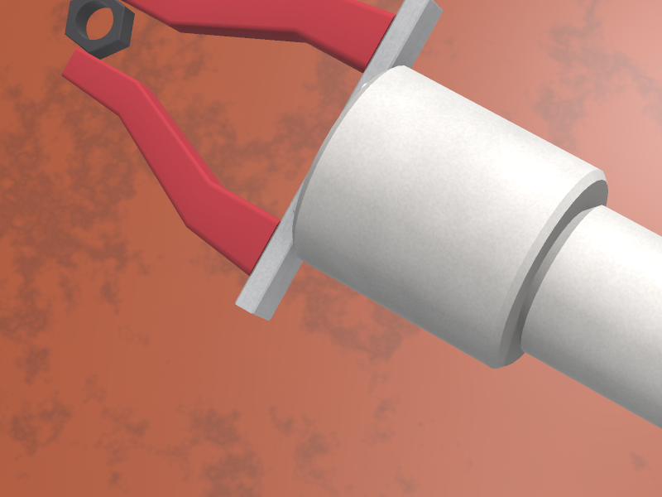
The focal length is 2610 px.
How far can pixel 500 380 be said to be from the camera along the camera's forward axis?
6.496 feet

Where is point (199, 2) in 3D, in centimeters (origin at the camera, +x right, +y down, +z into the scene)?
(-3.5, -6.6, 70.0)

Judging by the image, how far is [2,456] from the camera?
196.8 centimetres

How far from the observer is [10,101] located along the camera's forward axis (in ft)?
6.681

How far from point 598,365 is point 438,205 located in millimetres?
56

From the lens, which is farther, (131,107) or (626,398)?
(131,107)

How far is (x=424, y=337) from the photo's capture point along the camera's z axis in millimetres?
1989

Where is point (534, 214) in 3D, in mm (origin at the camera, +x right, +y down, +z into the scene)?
(50, -9, 646)

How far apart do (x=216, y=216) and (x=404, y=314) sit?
0.189ft

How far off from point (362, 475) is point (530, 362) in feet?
0.507

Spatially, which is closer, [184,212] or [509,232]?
[509,232]

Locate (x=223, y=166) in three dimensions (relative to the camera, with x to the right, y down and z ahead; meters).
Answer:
(-0.083, -0.063, 2.022)

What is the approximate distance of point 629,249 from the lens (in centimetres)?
65.0

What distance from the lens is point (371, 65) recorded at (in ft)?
2.241

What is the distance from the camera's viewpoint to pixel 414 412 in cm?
197.4

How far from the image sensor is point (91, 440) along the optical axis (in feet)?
6.465

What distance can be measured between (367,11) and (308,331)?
1311 millimetres

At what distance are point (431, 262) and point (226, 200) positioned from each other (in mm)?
65

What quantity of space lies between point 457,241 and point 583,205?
0.120ft

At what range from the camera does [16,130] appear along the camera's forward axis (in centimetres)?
203.1
